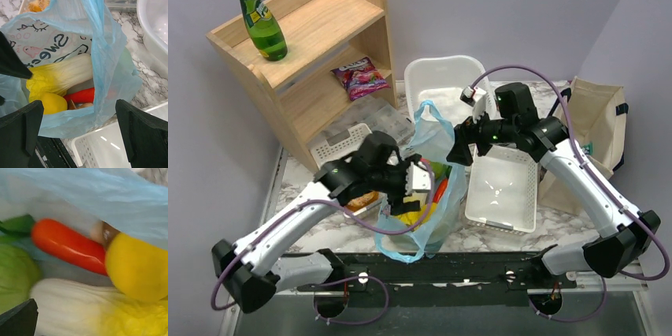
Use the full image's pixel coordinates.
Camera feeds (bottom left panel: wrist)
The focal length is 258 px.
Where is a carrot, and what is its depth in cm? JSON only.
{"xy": [69, 243], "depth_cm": 30.8}
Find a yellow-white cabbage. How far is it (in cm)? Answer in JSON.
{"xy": [109, 332], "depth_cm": 26.4}
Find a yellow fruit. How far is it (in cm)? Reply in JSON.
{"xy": [144, 270], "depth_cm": 22.5}
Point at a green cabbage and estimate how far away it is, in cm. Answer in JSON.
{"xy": [3, 279], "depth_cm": 29.3}
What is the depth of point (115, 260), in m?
0.24
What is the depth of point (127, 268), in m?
0.23
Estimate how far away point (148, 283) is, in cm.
22.8
